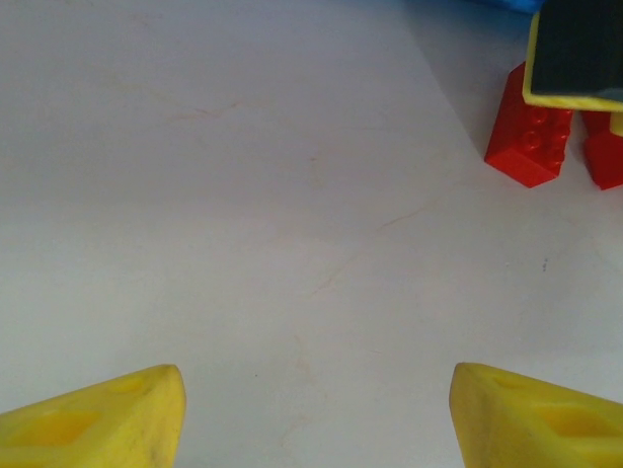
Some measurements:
[request] Check: pixel (61, 370) nearer than 10 cm to camera?
[reply] nope
[request] How far from pixel (148, 183) is pixel (453, 409)?
[reply] about 13.4 cm
[request] How far do you reckon pixel (61, 370) is from pixel (331, 216)?
[reply] about 11.9 cm
[request] Where along the depth axis is pixel (148, 183), counting from the camera?
[reply] about 15.9 cm
[request] Looking at this photo, what's the depth of pixel (527, 191)?
[reply] about 21.5 cm
